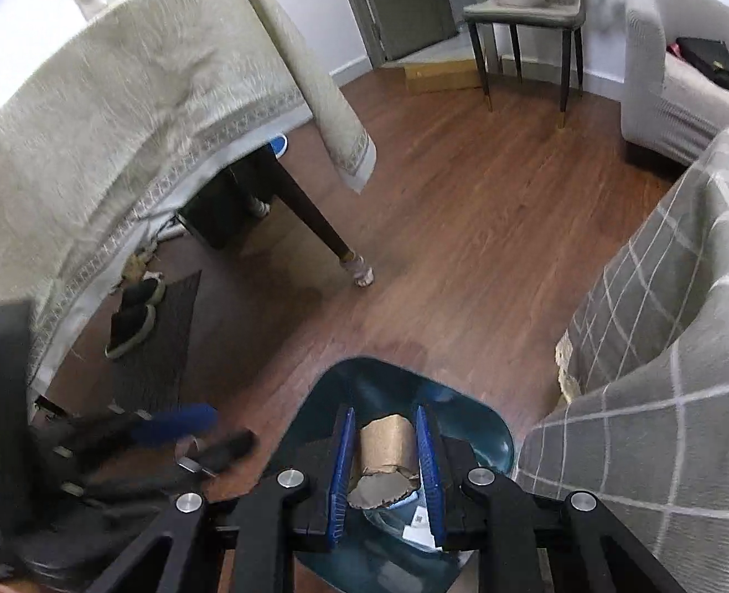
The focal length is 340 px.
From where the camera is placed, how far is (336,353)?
706mm

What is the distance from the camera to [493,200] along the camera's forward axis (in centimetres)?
82.4

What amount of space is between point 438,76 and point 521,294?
1.20 meters

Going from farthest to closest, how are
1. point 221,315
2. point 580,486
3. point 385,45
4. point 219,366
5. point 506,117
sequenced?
point 385,45 → point 506,117 → point 221,315 → point 219,366 → point 580,486

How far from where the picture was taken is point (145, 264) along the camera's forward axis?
1.26 metres

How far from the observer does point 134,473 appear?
2.244ft

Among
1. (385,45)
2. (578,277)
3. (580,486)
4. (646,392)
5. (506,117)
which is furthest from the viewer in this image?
(385,45)

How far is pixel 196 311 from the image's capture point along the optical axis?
0.94 m

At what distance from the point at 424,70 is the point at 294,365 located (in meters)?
1.45

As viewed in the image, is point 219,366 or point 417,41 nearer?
point 219,366

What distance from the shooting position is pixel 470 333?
636 mm

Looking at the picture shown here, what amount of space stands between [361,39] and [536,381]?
2148mm

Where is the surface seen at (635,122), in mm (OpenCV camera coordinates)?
(742, -516, 631)

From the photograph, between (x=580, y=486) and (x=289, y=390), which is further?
(x=289, y=390)

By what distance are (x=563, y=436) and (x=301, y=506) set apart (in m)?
0.14

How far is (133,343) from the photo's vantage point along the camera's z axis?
95.0 cm

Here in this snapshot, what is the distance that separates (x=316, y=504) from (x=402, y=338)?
0.61 m

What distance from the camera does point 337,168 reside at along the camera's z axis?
19.70 inches

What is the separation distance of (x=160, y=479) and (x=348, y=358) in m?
0.26

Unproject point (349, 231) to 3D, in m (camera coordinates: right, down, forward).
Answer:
(-0.043, -0.177, 0.916)

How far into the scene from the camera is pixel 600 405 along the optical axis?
0.11m

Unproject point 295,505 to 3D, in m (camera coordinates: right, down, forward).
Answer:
(-0.017, 0.049, 0.069)

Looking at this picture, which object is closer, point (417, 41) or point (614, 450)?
point (614, 450)
